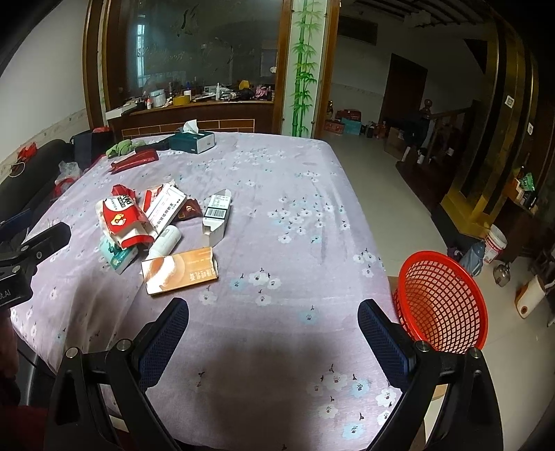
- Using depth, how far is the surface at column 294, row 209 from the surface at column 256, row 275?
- 0.172m
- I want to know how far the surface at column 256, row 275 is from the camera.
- 0.289m
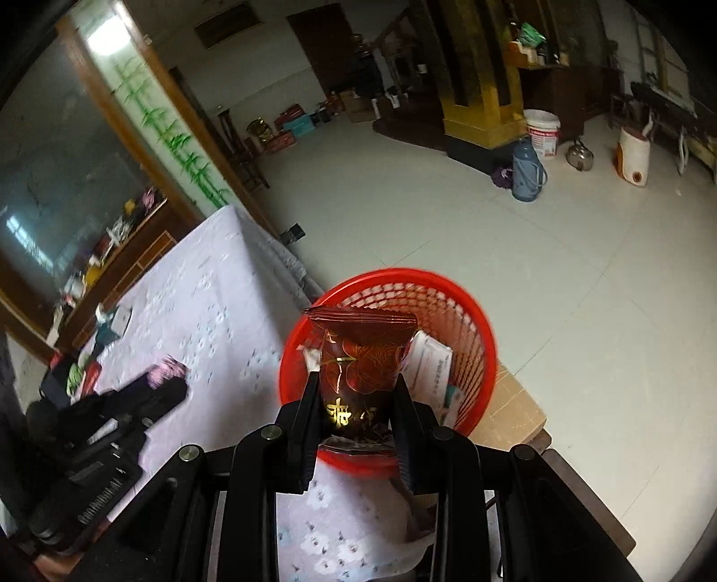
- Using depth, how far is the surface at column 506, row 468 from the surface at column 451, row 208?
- 1.638m
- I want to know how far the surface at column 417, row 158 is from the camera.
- 1.965m
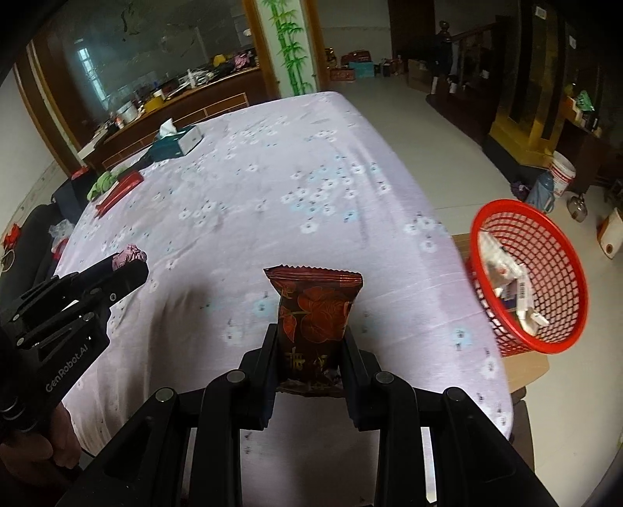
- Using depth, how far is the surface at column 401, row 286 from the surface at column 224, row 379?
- 0.193m
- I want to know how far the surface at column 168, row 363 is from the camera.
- 0.220m
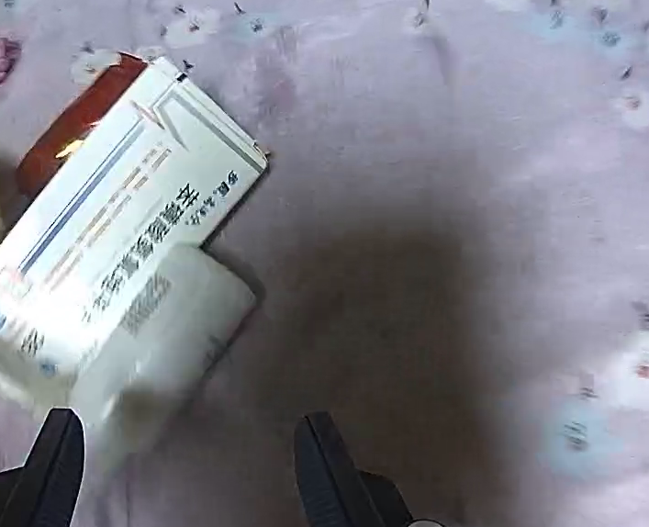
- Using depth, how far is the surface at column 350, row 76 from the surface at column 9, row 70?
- 0.175m
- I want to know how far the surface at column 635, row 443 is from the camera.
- 0.138m
